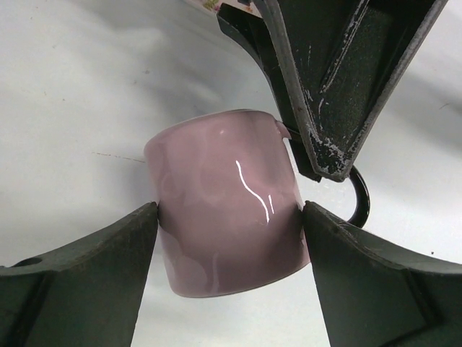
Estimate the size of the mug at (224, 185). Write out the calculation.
True size ≈ 8.4 cm
Opposite edges: (211, 114), (243, 290)
Size in pixels = √((243 − 211)² + (290 − 114)²) = 179 px
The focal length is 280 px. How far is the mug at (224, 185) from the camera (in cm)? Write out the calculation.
Depth = focal length × true size / size in pixels = 280 × 8.4 / 179 = 13.1 cm
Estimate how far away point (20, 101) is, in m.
0.192
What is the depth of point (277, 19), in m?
0.108
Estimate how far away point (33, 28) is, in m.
0.196
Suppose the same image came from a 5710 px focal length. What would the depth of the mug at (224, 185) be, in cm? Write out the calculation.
Depth = focal length × true size / size in pixels = 5710 × 8.4 / 179 = 268.0 cm
